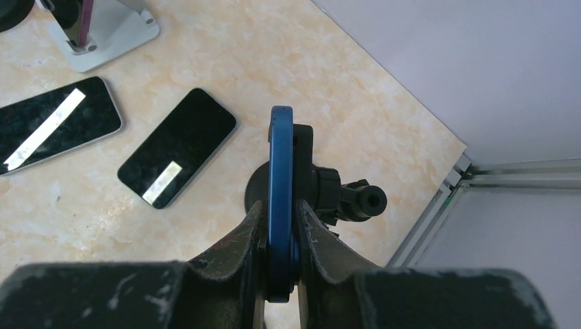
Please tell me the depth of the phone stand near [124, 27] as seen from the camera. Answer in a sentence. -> The depth of the phone stand near [124, 27] is 35.3 centimeters.
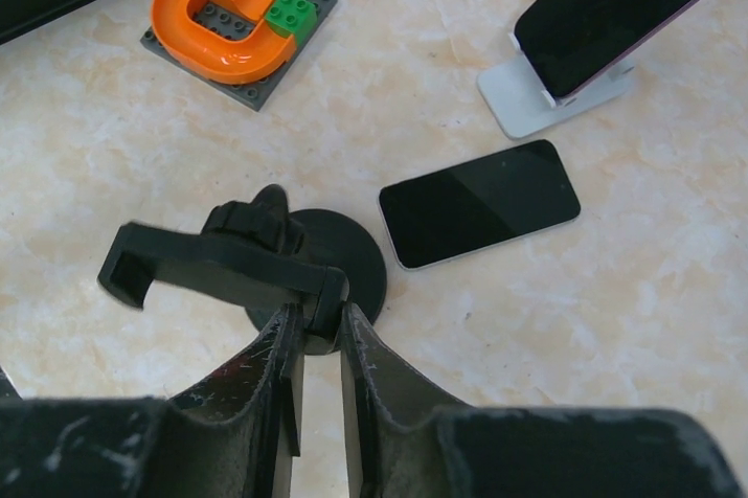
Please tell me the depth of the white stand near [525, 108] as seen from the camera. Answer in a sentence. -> The depth of the white stand near [525, 108] is 36.6 centimeters.
